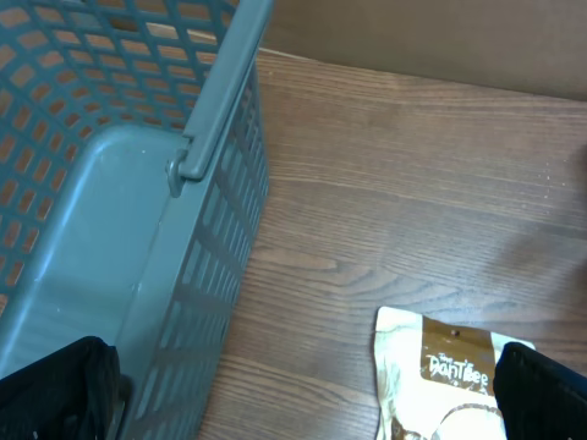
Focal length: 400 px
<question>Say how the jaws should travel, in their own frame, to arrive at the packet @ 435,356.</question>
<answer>right 12.6 cm, down 20.3 cm and forward 20.5 cm</answer>
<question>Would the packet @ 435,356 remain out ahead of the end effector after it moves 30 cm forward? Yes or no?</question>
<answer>no</answer>
